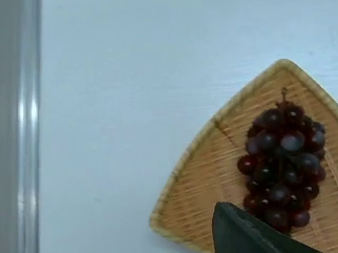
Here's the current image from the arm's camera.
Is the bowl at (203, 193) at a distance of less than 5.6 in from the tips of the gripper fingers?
Nope
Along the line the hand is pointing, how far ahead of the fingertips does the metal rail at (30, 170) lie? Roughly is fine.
Around 0.28 m
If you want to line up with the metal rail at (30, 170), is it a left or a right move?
Left
